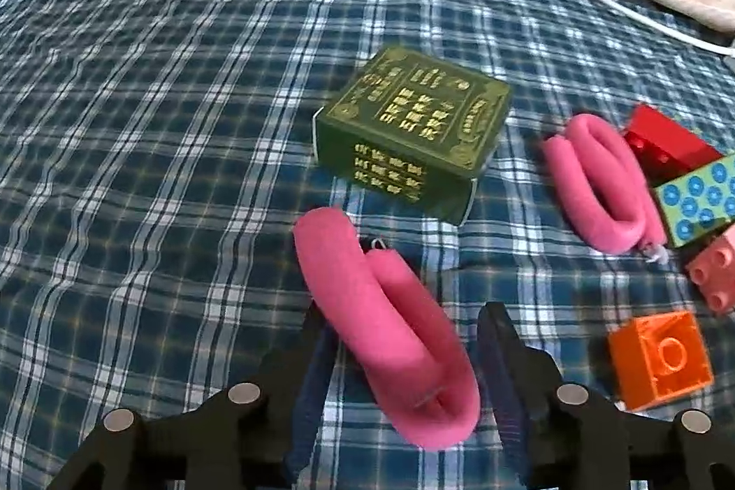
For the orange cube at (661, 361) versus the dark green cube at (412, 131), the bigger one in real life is the dark green cube.
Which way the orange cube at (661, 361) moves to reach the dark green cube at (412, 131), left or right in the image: left.
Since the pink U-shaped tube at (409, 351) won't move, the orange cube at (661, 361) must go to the left in the image to meet it.
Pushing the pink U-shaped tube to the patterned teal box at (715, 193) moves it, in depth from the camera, farther
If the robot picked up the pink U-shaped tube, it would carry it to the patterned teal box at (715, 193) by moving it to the right in the frame.
